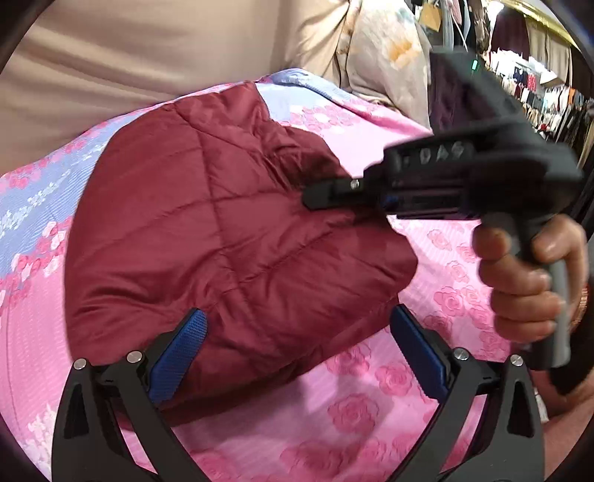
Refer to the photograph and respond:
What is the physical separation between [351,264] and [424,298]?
13.0 cm

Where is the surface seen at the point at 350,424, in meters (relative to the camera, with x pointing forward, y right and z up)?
(0.122, 0.040, -0.132)

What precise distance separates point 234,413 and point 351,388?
87 millimetres

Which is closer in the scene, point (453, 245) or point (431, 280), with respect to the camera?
point (431, 280)

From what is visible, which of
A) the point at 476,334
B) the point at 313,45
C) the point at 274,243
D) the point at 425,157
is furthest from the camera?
the point at 313,45

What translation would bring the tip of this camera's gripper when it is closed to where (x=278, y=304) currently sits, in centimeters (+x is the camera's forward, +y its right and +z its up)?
(-1.2, -0.8, 0.2)

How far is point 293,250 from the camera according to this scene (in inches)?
5.39

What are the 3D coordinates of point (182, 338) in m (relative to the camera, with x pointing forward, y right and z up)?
(0.083, -0.048, -0.041)

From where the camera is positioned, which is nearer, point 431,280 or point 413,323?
point 413,323

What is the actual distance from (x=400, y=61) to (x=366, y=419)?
30.13 inches

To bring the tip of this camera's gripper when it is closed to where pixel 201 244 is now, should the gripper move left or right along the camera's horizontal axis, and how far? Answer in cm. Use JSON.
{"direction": "left", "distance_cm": 5.8}

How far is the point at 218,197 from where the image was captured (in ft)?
0.489

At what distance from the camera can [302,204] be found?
15.9cm

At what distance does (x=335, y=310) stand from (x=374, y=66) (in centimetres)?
69.8

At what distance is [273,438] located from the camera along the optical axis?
0.112m

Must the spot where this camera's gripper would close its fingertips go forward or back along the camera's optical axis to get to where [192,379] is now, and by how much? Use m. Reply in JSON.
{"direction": "back", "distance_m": 0.033}

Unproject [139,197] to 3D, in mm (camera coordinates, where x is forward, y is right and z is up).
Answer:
(136, -113, 33)

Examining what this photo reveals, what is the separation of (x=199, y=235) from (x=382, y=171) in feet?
0.373

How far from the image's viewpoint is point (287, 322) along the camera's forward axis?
0.114m

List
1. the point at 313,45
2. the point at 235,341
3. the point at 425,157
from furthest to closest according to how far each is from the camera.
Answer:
the point at 313,45 > the point at 235,341 > the point at 425,157

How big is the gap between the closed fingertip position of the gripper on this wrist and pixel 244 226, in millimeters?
57

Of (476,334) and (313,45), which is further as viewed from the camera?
(313,45)

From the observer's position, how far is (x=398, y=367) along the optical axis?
0.152 meters

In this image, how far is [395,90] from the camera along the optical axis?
0.502 meters

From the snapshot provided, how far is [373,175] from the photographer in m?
0.117

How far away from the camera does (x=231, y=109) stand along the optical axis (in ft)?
0.609

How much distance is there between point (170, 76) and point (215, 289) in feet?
1.937
